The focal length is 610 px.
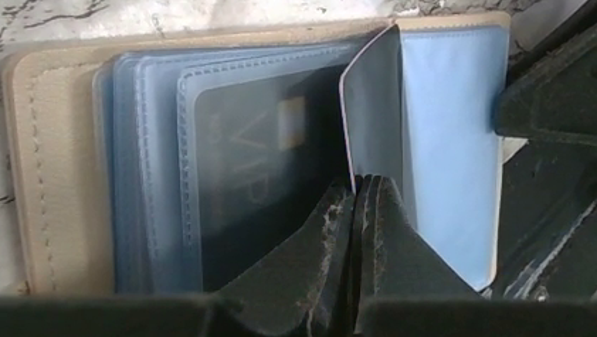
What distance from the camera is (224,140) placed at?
0.134 metres

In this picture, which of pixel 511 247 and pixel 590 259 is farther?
pixel 590 259

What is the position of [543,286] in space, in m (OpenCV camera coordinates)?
(0.113, 0.055, 0.274)

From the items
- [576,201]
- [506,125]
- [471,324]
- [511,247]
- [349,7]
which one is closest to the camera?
[471,324]

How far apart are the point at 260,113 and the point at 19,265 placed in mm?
54

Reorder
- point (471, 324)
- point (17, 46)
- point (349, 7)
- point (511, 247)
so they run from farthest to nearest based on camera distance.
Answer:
point (511, 247) > point (349, 7) > point (17, 46) > point (471, 324)

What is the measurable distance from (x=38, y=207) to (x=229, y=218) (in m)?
0.037

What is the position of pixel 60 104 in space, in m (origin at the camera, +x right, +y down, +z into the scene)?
(-0.043, -0.012, 0.119)

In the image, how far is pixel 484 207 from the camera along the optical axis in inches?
8.24

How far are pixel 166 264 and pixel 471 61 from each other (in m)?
0.113

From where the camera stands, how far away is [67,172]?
12.3 centimetres

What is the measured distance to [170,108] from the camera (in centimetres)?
12.4

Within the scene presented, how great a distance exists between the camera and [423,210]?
0.621 ft

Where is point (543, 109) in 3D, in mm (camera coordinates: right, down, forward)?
(79, -19, 189)

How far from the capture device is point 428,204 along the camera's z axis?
191mm

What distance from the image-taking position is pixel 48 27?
11.5 cm

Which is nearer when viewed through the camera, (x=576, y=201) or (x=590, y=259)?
(x=576, y=201)

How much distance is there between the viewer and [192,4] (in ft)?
0.431

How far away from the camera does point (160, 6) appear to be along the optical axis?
12.7 centimetres

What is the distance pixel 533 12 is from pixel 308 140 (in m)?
0.127

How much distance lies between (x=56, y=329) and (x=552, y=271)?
0.911ft

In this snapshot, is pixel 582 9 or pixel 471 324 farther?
pixel 582 9
